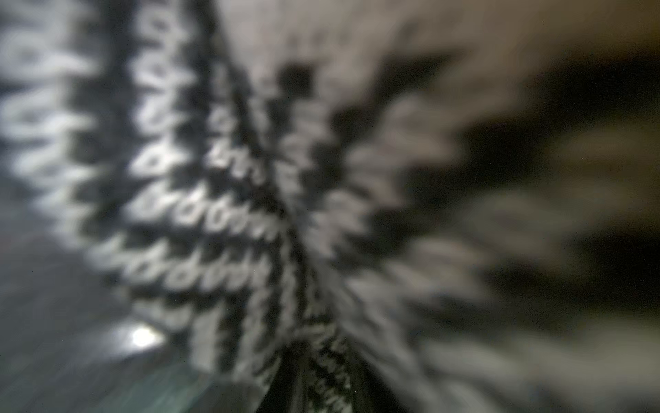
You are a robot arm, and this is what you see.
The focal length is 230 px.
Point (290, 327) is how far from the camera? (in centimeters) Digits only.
8.1
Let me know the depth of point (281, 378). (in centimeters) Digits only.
6.7
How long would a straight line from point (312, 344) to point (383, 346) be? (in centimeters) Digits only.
3.2
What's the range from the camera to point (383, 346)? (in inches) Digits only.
2.5
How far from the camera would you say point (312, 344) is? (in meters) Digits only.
0.084
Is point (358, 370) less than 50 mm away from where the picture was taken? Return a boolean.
false
